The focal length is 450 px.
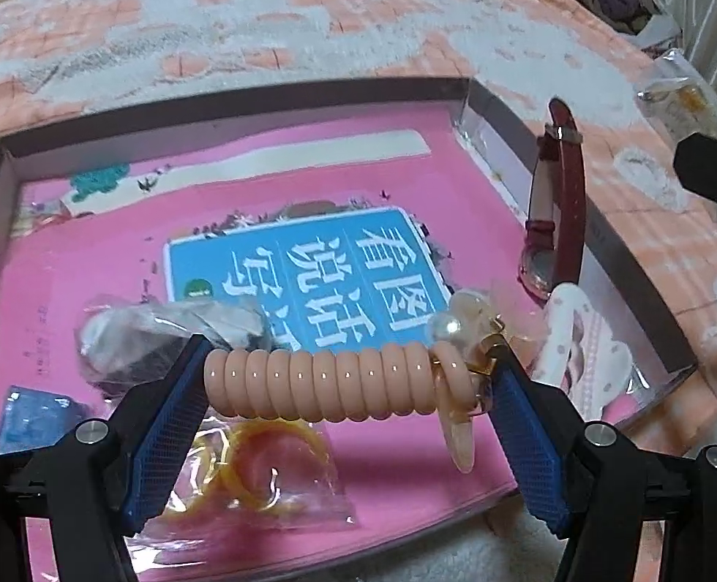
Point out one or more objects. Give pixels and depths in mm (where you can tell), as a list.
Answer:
- watch [554, 213]: 211 mm
- coiled hair tie [323, 385]

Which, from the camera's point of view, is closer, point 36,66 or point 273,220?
point 273,220

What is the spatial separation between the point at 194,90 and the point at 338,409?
0.892 ft

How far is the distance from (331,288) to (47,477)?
0.490ft

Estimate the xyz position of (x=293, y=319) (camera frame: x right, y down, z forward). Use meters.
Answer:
(-0.027, 0.012, 0.187)

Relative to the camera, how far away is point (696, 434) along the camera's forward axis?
178 millimetres

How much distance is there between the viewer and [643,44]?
1.05m

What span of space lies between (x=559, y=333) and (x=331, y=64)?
27.0cm

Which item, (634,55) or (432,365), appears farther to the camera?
(634,55)

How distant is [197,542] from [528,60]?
46.4 cm

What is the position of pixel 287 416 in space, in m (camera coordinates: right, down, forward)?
(-0.016, 0.030, 0.102)

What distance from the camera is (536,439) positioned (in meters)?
0.08

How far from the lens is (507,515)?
0.16 metres

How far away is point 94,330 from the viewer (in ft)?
0.48

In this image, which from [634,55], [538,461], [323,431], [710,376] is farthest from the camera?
[634,55]

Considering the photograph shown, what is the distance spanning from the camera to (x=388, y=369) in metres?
0.10

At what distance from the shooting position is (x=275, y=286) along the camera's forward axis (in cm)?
19.5

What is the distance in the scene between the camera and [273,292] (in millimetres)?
193
